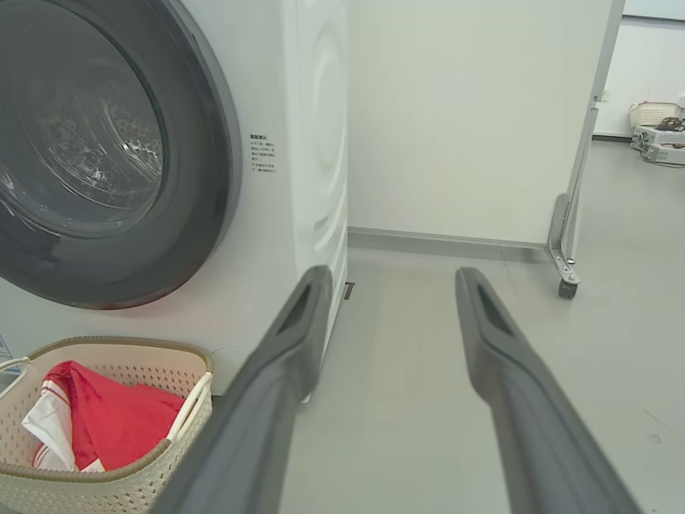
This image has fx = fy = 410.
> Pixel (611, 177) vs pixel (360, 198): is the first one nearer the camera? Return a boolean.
False
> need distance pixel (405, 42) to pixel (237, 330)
Close to 74.5 centimeters.
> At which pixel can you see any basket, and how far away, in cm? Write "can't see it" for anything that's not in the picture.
(121, 346), 63.6 centimeters
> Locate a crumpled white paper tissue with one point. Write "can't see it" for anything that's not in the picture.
can't see it
